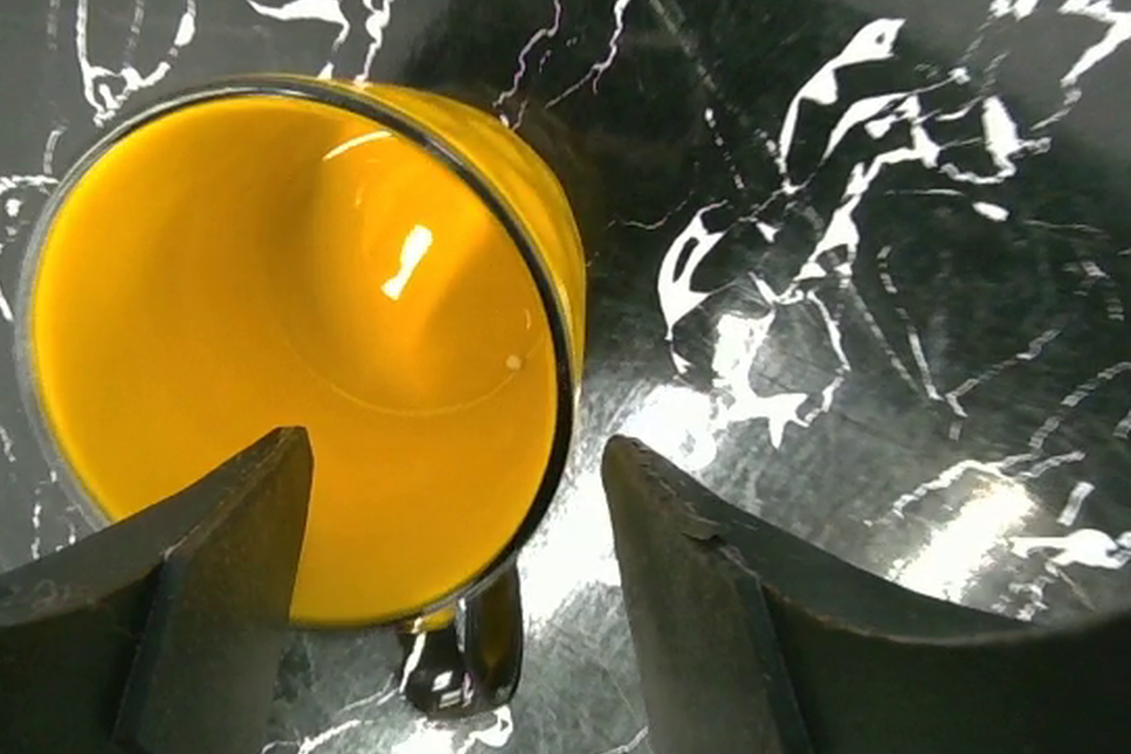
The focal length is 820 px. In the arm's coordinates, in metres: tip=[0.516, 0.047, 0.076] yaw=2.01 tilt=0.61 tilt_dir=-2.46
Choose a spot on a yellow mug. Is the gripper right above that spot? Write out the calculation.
Yellow mug: at (342, 261)
Where the gripper would land: (492, 381)
Gap right in the image ≈ -0.037 m
Gap up in the image ≈ 0.027 m
Image right, in the arm's axes = (cos(yaw), sin(yaw)) = (cos(2.01), sin(2.01)) = (-0.425, 0.905)
Image up, in the arm's axes = (-sin(yaw), cos(yaw)) = (-0.905, -0.425)
Move = gap right * image right + gap up * image up = -0.037 * (-0.425, 0.905) + 0.027 * (-0.905, -0.425) = (-0.009, -0.045) m
New position = tip + move = (0.516, 0.047) + (-0.009, -0.045) = (0.507, 0.002) m
Length of the move = sqrt((-0.009)^2 + (-0.045)^2) = 0.046 m
Lined up (within 0.02 m)? 0.046 >= 0.02, so no
